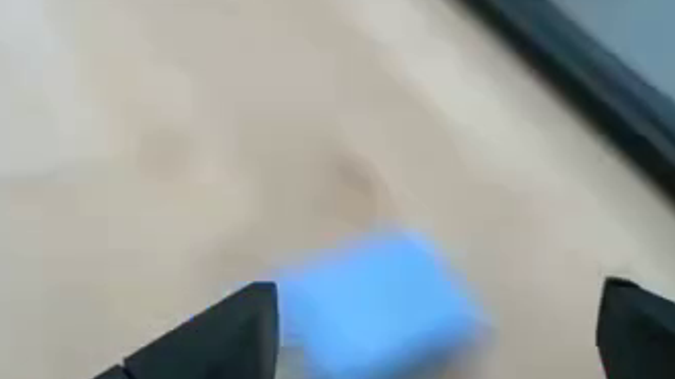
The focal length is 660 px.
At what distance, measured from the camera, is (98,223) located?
249 mm

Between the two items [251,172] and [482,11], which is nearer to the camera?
[251,172]

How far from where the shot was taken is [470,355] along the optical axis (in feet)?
0.728

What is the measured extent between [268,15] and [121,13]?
0.072 m

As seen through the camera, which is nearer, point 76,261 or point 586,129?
point 76,261

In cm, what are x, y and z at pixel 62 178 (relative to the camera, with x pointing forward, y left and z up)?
(26.2, 10.7, 0.4)

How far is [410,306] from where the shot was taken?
20.4cm

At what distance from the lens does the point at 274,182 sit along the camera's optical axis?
26.7 centimetres

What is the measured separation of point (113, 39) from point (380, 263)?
0.188 meters

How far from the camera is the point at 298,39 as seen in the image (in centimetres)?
32.9

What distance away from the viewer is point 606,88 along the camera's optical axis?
30.1 centimetres

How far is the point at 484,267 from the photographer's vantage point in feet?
0.807

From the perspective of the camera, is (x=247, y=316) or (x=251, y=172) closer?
(x=247, y=316)

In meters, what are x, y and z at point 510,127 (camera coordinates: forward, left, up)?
(0.298, -0.080, 0.028)

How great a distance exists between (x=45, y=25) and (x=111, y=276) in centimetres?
15.4

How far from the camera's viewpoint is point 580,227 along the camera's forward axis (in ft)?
0.857

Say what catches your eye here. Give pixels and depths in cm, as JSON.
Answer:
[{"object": "light-blue block", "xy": [374, 314], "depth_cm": 20.1}]

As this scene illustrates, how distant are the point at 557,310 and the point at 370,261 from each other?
76 mm
